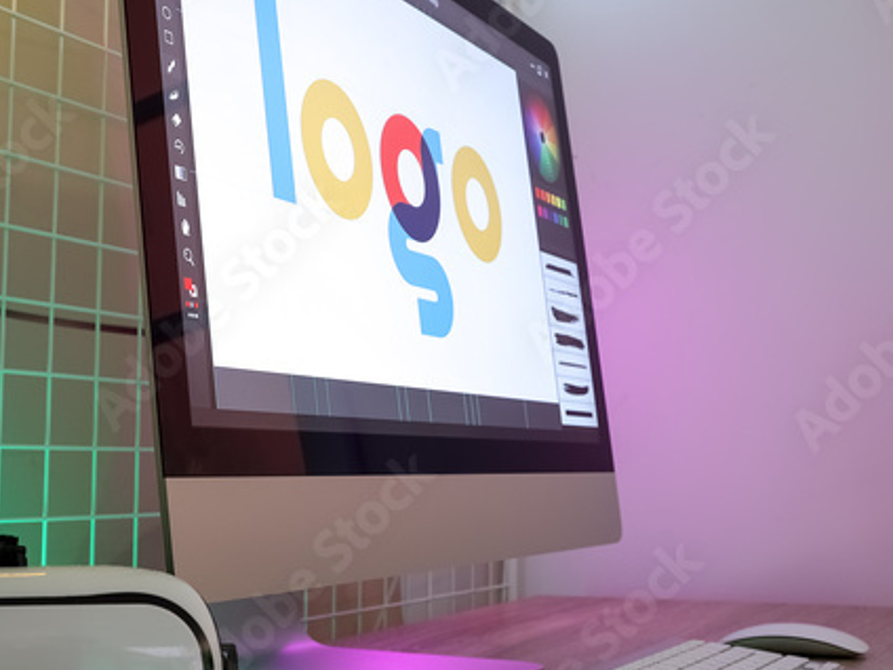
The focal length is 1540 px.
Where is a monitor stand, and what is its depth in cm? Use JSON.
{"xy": [344, 666], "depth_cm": 93.6}
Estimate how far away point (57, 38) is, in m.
1.069
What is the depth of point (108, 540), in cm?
109.3
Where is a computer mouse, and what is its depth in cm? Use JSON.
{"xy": [799, 641], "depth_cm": 102.2}
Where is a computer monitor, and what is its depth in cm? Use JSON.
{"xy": [342, 251], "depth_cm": 90.1}
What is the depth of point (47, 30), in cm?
104.6
